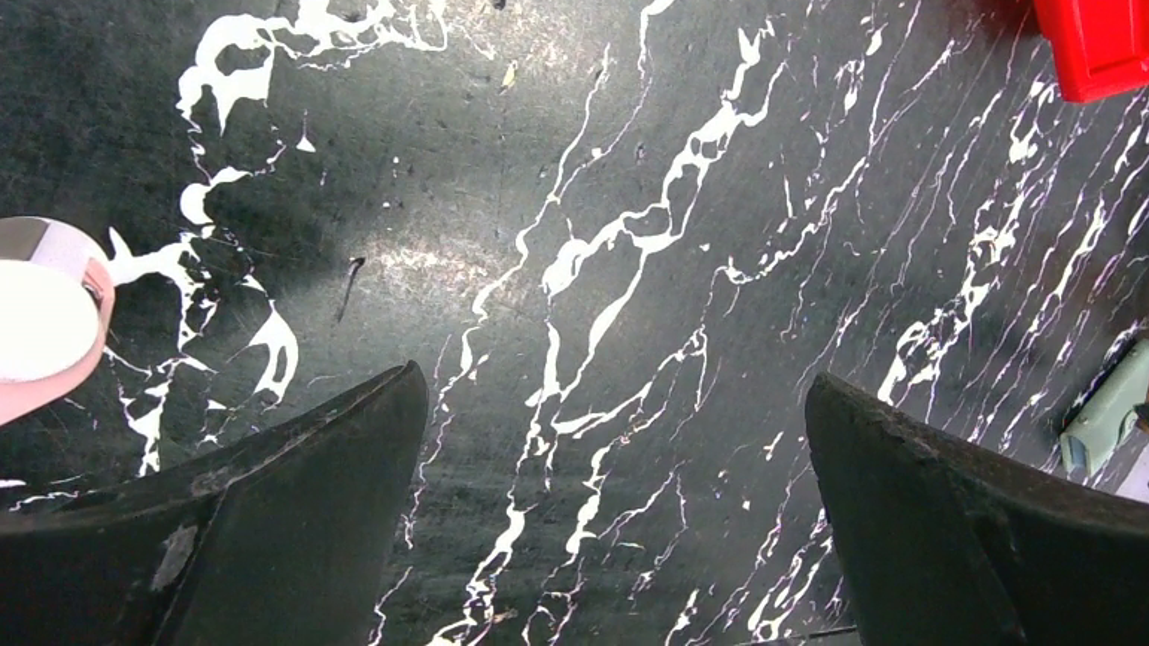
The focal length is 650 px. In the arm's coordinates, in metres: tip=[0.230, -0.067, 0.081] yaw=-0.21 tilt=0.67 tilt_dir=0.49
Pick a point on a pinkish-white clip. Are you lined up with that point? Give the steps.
Pinkish-white clip: pixel (38, 318)
Spot straight below the gripper: (500, 269)
Offset right in the picture ~ -0.104 m
Offset up in the picture ~ 0.023 m, after correcting for the viewing angle (in raw pixels, the point is below the landing spot)
Picture right, in the arm's axes = (cos(yaw), sin(yaw)) = (cos(-0.21), sin(-0.21)) = (0.978, -0.208)
Picture up, in the arm's axes = (-sin(yaw), cos(yaw)) = (0.208, 0.978)
Move = offset right * picture right + offset up * picture up = -0.104 * (0.978, -0.208) + 0.023 * (0.208, 0.978) = (-0.097, 0.044) m
Goal = tip + move = (0.230, -0.067) + (-0.097, 0.044) = (0.133, -0.023) m
Distance to move = sqrt((-0.097)**2 + 0.044**2) = 0.107 m
Lined up (within 0.02 m)? 0.107 >= 0.02, so no
